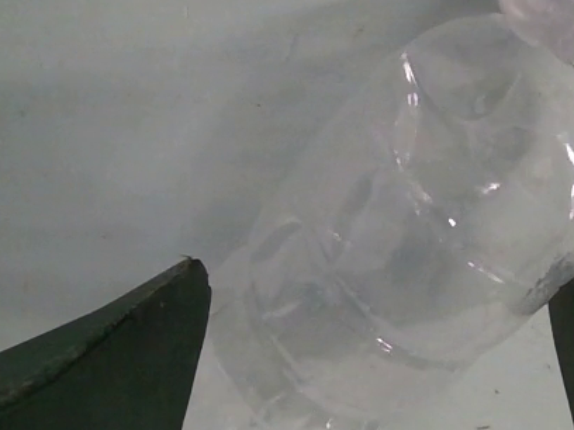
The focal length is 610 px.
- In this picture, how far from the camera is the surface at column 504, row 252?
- Roughly 15.8 centimetres
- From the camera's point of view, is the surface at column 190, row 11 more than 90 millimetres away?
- Yes
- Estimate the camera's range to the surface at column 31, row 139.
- Roughly 22.0 centimetres
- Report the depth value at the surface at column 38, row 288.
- Roughly 24.9 centimetres
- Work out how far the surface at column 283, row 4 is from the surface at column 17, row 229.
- Roughly 13.7 centimetres
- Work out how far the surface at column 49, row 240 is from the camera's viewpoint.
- Roughly 23.7 centimetres
